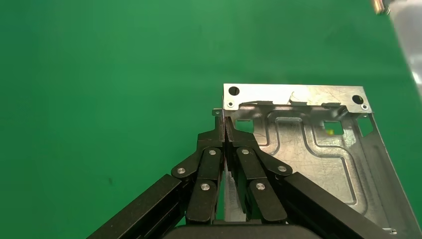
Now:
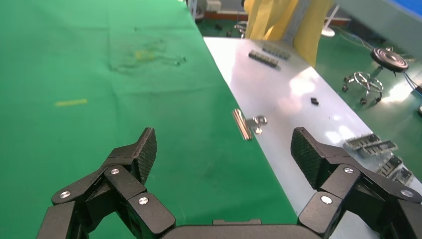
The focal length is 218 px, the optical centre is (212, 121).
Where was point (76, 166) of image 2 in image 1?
[164, 12]
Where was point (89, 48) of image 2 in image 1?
out of view
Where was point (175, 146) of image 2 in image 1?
[266, 12]
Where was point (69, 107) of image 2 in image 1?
out of view
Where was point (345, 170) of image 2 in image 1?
on the gripper
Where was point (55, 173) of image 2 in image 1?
[143, 13]
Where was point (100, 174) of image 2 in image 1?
on the gripper
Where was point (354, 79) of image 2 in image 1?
out of view
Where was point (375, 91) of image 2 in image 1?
out of view
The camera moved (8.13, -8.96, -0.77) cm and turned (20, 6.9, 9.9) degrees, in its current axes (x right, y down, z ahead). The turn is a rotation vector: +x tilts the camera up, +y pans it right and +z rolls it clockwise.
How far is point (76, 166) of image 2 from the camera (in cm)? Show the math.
Match in image 1: (164, 12)
Lens distortion: small
Corrected for the turn = (164, 12) rotated by (-20, -6.9, -9.9) degrees = (131, 105)
Disparity in y = 105 − 166 = -61 px
Pixels from centre = 105 − 121 = -16 px
Depth = (focal length × move down − pixels from centre × move ahead) ÷ disparity = (218 × (-8.96) − (-16) × (-0.77)) ÷ (-61) = (-1953.28 − 12.32) ÷ (-61) = -1965.6 ÷ (-61) = 32.2 cm
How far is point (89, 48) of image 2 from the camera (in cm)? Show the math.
Match in image 1: out of view, so can't triangulate
Estimated depth ≈ 49.7 cm
